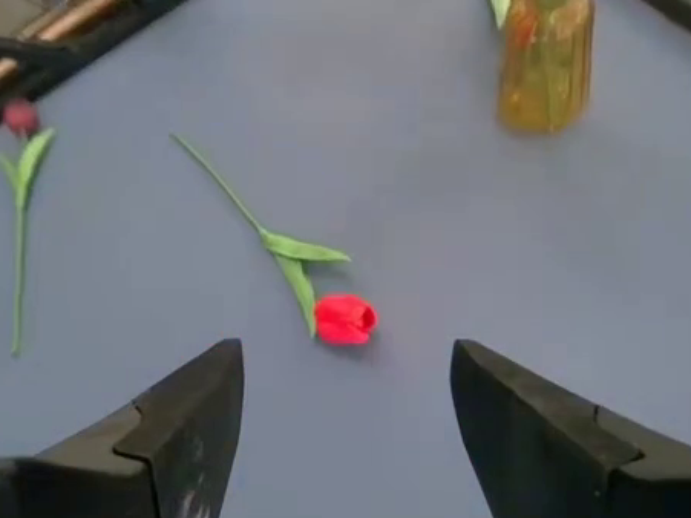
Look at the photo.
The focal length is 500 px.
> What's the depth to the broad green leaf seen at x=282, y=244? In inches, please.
16.2 inches
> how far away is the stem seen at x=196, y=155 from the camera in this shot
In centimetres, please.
50.5 centimetres
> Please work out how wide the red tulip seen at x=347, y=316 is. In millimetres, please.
43 millimetres
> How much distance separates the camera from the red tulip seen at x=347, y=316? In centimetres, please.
33.8 centimetres
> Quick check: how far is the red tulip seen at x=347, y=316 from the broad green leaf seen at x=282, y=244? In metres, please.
0.102 metres
